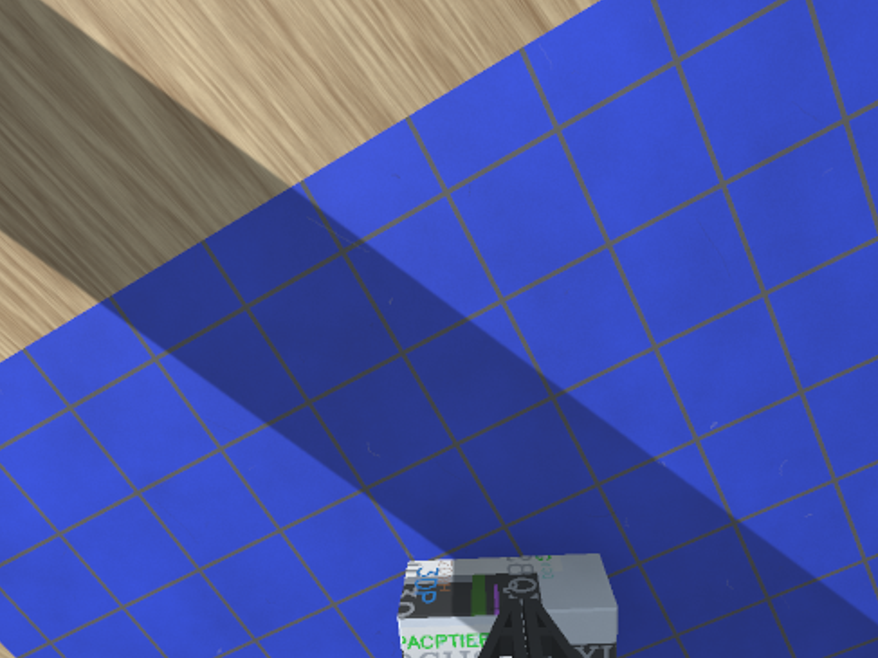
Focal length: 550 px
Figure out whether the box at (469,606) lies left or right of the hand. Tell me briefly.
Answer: Left for the box.
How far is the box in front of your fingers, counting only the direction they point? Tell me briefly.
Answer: The box: 0.056 m.
